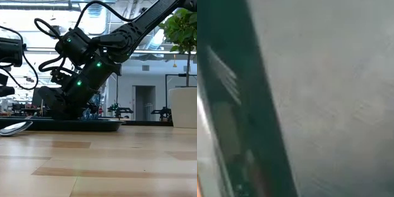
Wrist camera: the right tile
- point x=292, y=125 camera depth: 14.0cm.
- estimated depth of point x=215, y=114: 14.1cm.
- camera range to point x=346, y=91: 13.5cm.
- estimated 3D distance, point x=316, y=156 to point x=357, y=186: 1.7cm.
